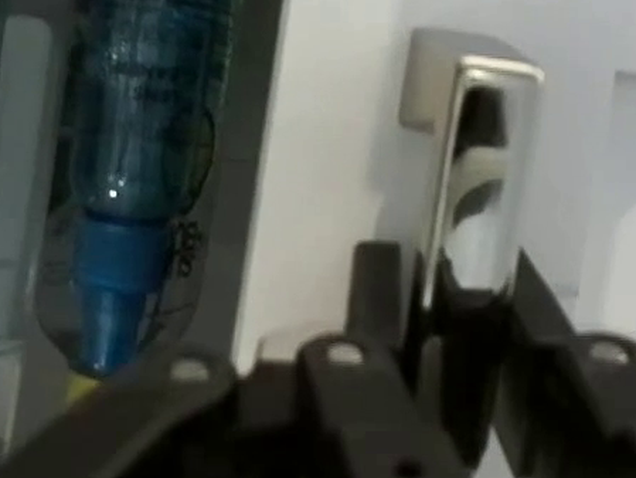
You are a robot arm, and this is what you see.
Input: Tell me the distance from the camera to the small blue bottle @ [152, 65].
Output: 24.6 centimetres.
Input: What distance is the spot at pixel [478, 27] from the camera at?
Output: 17.7 centimetres.
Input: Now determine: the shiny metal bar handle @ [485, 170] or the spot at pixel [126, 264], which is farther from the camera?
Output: The spot at pixel [126, 264].
